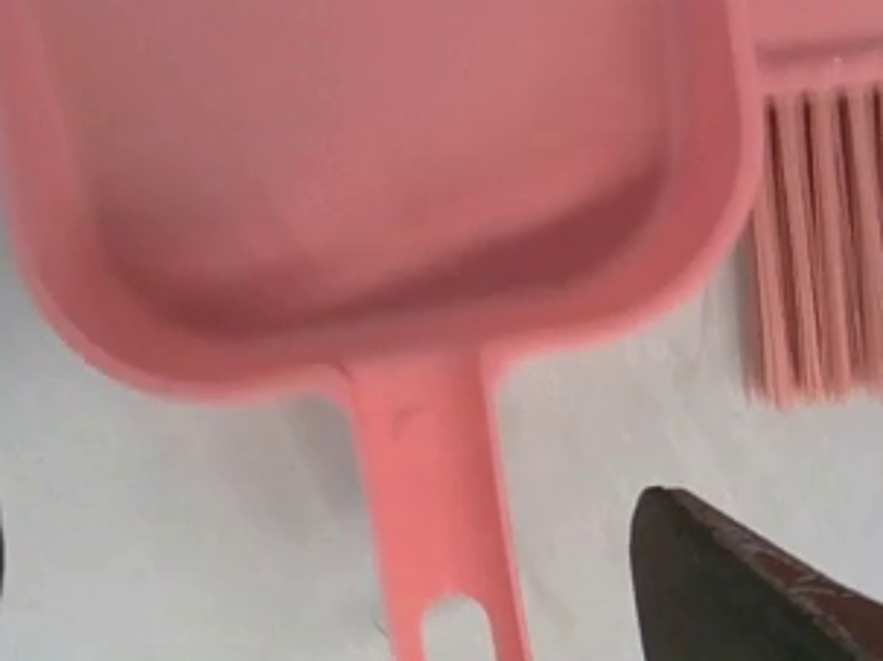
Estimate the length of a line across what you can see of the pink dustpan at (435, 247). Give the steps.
Real size ~ 13.8 cm
Edge pixels: (53, 318), (752, 189)
Size in pixels = sqrt((752 - 53)**2 + (318 - 189)**2) = 711 px
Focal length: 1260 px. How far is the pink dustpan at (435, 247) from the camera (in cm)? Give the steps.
Distance from the camera = focal length * real size / size in pixels = 1260 * 13.8 / 711 = 24.5 cm
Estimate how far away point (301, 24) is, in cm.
25.0
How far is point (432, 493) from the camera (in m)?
0.251
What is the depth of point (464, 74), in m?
0.251
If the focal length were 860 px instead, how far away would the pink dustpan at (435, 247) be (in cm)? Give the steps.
Distance from the camera = focal length * real size / size in pixels = 860 * 13.8 / 711 = 16.7 cm
